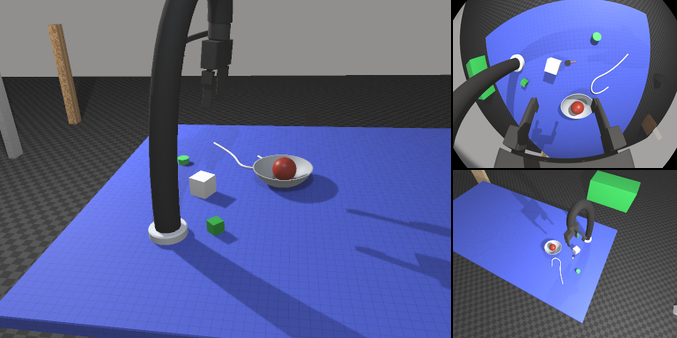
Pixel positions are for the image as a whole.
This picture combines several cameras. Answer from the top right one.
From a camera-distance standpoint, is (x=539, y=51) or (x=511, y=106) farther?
(x=511, y=106)

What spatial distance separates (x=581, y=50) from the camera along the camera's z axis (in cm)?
30.9

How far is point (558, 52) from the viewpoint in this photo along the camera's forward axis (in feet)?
1.054

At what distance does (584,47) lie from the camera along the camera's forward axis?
0.302 metres

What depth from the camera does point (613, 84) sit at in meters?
0.357

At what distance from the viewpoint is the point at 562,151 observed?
0.815m

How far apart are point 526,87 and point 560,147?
0.808 metres

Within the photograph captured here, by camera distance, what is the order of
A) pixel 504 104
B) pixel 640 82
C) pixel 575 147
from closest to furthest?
pixel 640 82
pixel 575 147
pixel 504 104

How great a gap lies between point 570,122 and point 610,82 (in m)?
0.360

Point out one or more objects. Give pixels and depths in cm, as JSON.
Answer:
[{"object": "cube", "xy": [553, 65], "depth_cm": 29.7}, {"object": "bowl", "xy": [573, 99], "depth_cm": 40.9}, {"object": "cap", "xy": [596, 36], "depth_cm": 26.1}, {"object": "ball", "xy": [577, 107], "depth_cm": 35.7}, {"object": "key", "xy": [569, 62], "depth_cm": 33.3}]

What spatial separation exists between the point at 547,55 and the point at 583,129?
559mm

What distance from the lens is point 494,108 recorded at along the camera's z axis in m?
1.758

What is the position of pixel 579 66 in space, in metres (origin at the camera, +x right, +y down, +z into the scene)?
(0.063, -0.078, 0.338)

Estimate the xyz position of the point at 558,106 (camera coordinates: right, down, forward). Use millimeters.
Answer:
(-38, 132, 447)

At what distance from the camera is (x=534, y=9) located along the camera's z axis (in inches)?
9.24

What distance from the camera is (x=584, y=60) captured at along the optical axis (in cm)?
32.6

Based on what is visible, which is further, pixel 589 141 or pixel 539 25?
pixel 589 141

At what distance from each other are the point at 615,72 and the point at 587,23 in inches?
10.06
